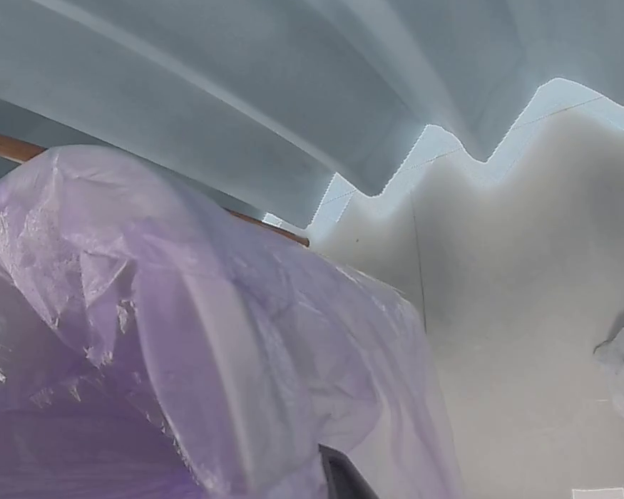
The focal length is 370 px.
I want to know how far the spot at pixel <84, 83> is from the camera.
[A] 26.8 cm
[B] 42.7 cm
[C] 68.0 cm
[D] 16.8 cm
Answer: B
closer one? the spot at pixel <525, 111> / the spot at pixel <565, 423>
[A] the spot at pixel <565, 423>
[B] the spot at pixel <525, 111>
Answer: A
Report the depth value at the spot at pixel <227, 62>.
[A] 26.6 cm
[B] 41.8 cm
Answer: B
If you measured from the camera, would the spot at pixel <362, 207> or the spot at pixel <525, 351> be closer?
[A] the spot at pixel <362, 207>
[B] the spot at pixel <525, 351>
Answer: B
Estimate the real-world distance between the spot at pixel <362, 207> and the spot at pixel <84, 83>.
[A] 16.8 cm
[B] 29.4 cm
[C] 51.3 cm
[D] 9.6 cm
Answer: C
Let me check the distance from the spot at pixel <227, 62> to the spot at pixel <525, 351>.
[A] 16.6 cm
[B] 54.0 cm
[C] 29.9 cm
Answer: B
How far into the scene is the spot at pixel <544, 89>, counting from the camera?
[A] 52.3 cm
[B] 109.5 cm
Answer: A
